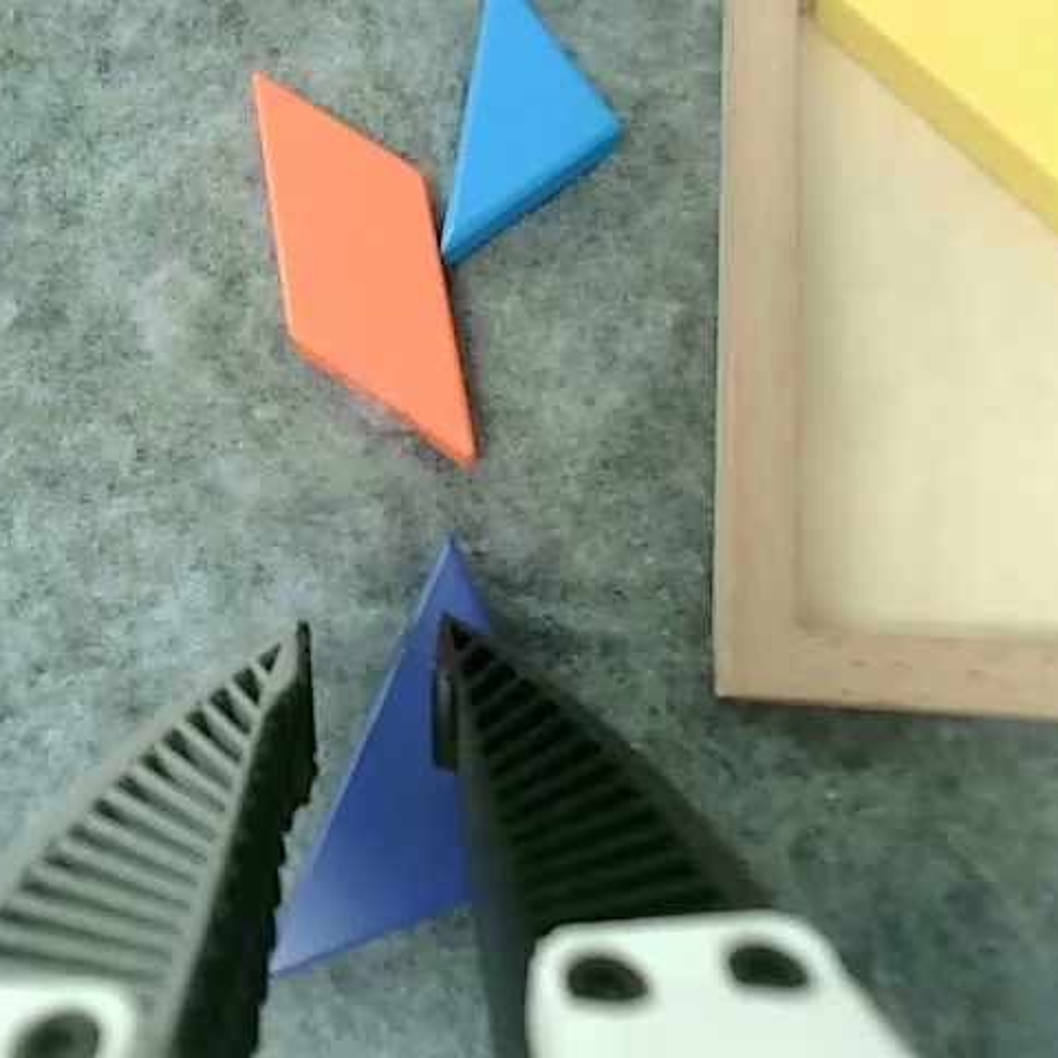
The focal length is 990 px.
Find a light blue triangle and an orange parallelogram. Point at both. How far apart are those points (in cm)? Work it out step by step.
Light blue triangle: pixel (521, 133), depth ~ 15.7 cm
Orange parallelogram: pixel (364, 265), depth ~ 15.6 cm
Offset in the image plane ~ 3.2 cm
Depth offset = 15.7 - 15.6 = 0.1 cm
Total distance = sqrt(offset in the image plane**2 + depth offset**2) = sqrt(3.2**2 + 0.1**2) = 3.2 cm
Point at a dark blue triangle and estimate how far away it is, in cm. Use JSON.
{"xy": [386, 838], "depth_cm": 13.7}
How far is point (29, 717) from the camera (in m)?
0.154
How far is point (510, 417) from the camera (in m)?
0.156
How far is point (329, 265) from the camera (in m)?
0.157
